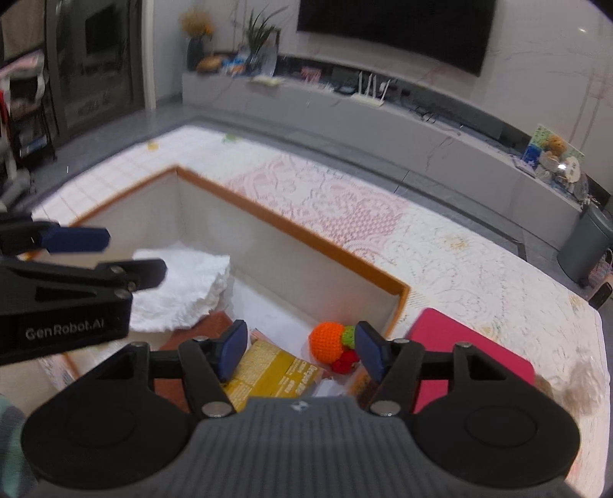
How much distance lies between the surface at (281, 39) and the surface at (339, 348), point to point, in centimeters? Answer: 210.6
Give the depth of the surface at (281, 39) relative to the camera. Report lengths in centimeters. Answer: 158.6
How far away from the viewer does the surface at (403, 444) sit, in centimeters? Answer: 4.7
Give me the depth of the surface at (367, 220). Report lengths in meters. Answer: 0.450
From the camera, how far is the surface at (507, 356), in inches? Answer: 6.4
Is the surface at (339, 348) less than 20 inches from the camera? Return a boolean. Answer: true
